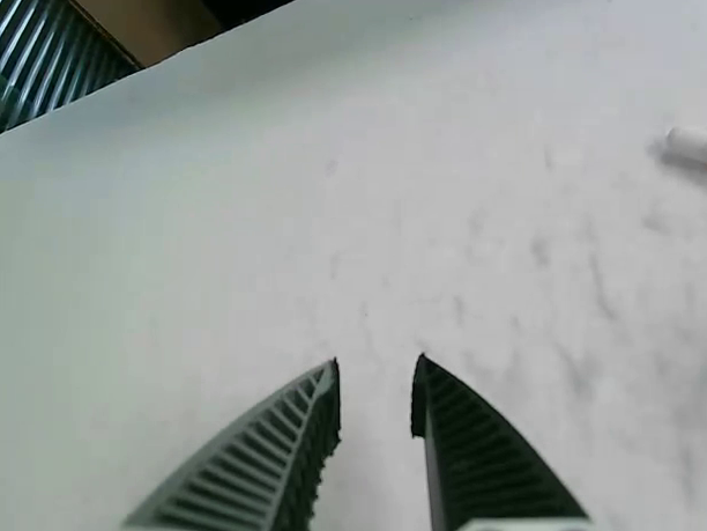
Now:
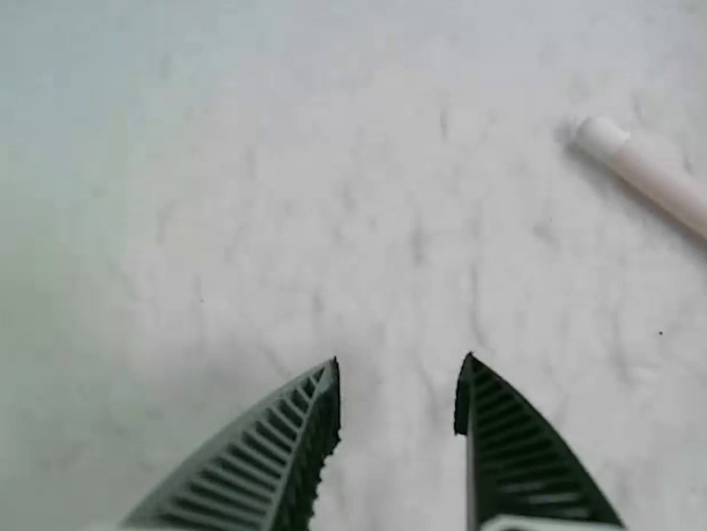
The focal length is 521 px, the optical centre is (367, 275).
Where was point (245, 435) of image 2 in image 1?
on the gripper
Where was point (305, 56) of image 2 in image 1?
[441, 132]
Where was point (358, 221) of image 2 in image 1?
[496, 240]
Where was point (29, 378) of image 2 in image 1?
[240, 392]
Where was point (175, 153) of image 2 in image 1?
[346, 216]
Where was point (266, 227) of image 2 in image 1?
[418, 256]
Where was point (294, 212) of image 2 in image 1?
[440, 242]
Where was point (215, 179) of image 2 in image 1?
[377, 229]
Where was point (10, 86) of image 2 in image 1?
[232, 194]
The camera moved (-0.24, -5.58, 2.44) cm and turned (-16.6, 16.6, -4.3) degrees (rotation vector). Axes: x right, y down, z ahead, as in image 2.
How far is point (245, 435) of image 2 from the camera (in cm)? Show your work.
Match in image 1: it moves with the camera, so can't triangulate
Depth by eye ~ 10.3 cm
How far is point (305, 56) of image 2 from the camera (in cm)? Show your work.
Match in image 1: (441, 132)
Lens distortion: small
With the camera's turn undone = (441, 132) rotated by (16.6, -16.6, 4.3) degrees = (306, -49)
Parallax in y = -49 - 56 = -105 px
Pixels from centre = -49 - 275 = -324 px
Depth = (focal length * move down - pixels from centre * move ahead) / parallax = (521 * (-5.58) - (-324) * 2.44) / (-105) = (-2907.18 - (-790.56)) / (-105) = -2116.62 / (-105) = 20.2 cm
